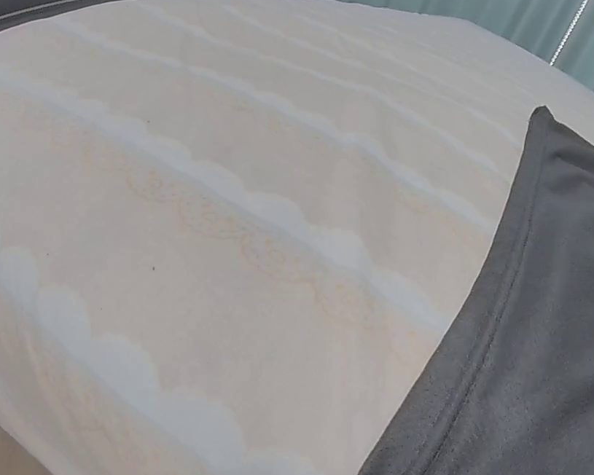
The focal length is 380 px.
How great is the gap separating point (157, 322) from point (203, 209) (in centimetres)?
4.9

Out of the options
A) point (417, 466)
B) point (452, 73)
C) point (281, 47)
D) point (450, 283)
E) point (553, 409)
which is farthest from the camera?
point (452, 73)

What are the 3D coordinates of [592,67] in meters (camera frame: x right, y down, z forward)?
(1.085, -0.743, 1.193)

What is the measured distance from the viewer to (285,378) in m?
0.098

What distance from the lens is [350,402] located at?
0.095 meters

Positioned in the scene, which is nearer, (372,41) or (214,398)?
(214,398)

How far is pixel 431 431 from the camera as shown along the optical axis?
0.299 feet

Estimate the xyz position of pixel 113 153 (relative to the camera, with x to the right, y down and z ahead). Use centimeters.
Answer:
(-7.7, -3.7, 15.9)

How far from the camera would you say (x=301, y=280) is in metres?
0.124

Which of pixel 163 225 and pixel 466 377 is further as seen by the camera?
pixel 163 225

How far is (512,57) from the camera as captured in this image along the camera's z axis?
747mm

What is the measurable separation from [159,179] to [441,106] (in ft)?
0.763

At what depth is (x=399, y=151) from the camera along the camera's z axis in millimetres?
208

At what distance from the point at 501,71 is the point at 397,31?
169 millimetres

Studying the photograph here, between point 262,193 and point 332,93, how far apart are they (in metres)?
0.131

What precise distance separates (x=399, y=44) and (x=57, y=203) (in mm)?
434

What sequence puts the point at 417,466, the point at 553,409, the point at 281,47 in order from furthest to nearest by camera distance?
the point at 281,47 > the point at 553,409 > the point at 417,466

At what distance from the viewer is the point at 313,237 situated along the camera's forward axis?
5.50 inches

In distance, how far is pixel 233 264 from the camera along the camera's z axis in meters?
0.124

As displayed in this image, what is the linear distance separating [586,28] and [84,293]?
176.1cm

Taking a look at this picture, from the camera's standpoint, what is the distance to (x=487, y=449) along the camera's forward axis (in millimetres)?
91

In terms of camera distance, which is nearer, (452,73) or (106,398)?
(106,398)

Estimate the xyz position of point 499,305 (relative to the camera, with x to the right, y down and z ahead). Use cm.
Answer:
(7.9, 2.4, 13.4)
